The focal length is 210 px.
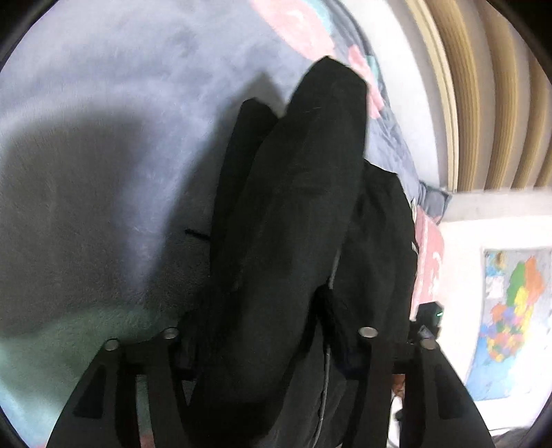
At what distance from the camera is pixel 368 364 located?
0.06 metres

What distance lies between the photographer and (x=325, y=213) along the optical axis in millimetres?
108

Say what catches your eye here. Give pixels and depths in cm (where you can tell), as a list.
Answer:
- blanket (104,144)
- large black garment (296,213): 9.9 cm
- pink pillow (427,261): 72.2 cm
- wall map (513,309)

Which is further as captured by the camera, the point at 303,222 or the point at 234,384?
the point at 303,222

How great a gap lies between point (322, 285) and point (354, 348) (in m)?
0.05

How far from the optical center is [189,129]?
106 mm

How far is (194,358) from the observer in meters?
0.07

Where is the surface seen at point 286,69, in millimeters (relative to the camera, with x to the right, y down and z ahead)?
(12, -166, 171)

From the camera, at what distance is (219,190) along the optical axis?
0.405ft

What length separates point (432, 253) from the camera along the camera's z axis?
2.457 ft

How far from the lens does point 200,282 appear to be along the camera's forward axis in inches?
4.54

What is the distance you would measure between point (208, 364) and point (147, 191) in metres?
0.08

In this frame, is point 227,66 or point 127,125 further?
point 227,66

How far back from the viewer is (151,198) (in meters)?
0.09

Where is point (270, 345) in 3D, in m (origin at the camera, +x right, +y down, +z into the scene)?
(-0.001, 0.046, 0.076)

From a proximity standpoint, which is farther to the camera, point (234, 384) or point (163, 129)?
point (163, 129)

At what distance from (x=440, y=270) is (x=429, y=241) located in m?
0.21

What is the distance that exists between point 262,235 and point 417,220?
93.9cm
